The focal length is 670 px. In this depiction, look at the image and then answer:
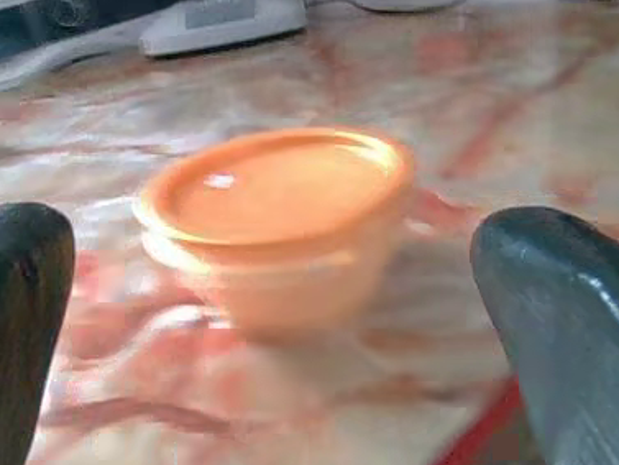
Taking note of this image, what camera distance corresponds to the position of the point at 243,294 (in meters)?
0.246

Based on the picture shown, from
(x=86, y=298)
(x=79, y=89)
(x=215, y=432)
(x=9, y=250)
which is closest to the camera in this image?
(x=9, y=250)

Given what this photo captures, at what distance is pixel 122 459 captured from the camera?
220 mm

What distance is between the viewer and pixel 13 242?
0.081 m

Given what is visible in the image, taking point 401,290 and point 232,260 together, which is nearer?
point 232,260

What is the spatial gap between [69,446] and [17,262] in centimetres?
17.2

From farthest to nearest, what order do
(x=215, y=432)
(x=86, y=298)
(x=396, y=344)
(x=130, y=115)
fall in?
(x=130, y=115)
(x=86, y=298)
(x=396, y=344)
(x=215, y=432)

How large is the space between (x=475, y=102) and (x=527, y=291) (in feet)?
1.505

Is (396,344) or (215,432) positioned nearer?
(215,432)

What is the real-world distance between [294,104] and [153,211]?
0.323 meters

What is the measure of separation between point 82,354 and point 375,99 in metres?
0.359

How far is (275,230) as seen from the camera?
0.870 ft

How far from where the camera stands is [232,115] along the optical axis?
55.7 cm

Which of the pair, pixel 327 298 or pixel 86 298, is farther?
pixel 86 298

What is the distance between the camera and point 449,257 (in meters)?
0.319

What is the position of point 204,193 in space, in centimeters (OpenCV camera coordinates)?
(-4.8, -1.8, 29.8)

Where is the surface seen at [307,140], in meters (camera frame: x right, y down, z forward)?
(-0.001, -0.046, 0.330)

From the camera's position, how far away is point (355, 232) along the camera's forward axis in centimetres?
25.4

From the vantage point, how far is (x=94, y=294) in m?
0.318

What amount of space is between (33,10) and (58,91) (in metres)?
0.293

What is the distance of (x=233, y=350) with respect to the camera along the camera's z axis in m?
0.268

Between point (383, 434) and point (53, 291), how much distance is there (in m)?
0.154

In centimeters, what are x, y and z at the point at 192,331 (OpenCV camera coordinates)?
(-5.0, 4.2, 28.2)
